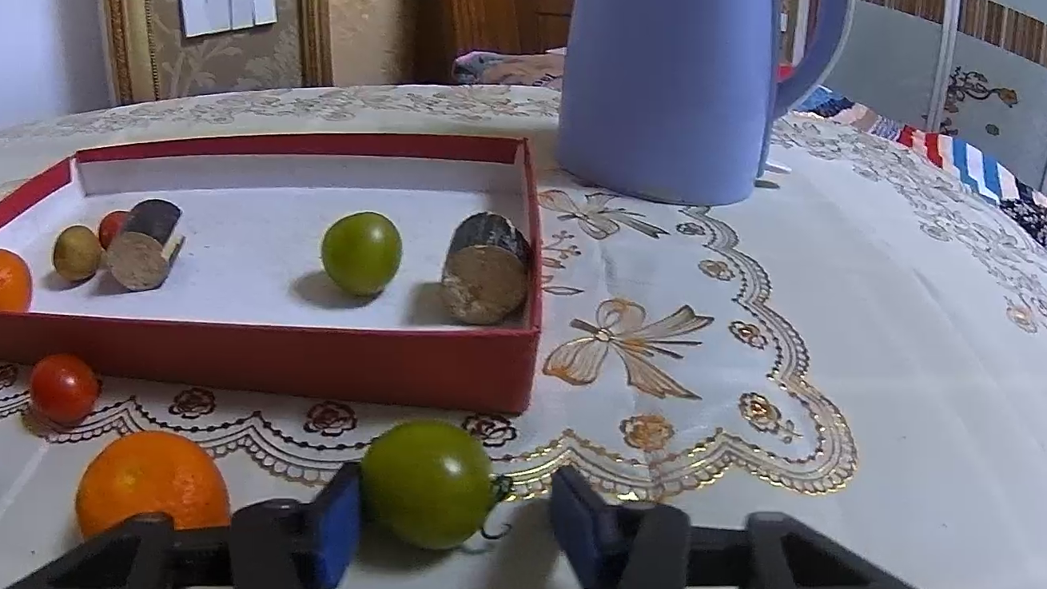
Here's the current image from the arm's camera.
Q: Mirror the photo across its vertical centre line. From the blue kettle, which way is the red tomato at (65, 388) now, left or right?
A: right
Q: If the green tomato at (428, 485) slid steadily rightward across the picture while the orange at (153, 483) stayed put, would their side-to-side gap shrink at first?
A: no
Q: As the camera sees it, on which side, right or left, is the blue kettle free to be touched without a sideways swipe also catching the orange at (153, 483)?
A: right
Q: Judging sizes from this photo as if everything were the same distance away, would you underestimate or overestimate the size of the green tomato at (428, 485) relative to the blue kettle?
A: overestimate
Q: Does nudging the green tomato at (428, 485) toward the left edge of the picture mean closing in on the red tomato at (65, 388) sideways?
A: yes
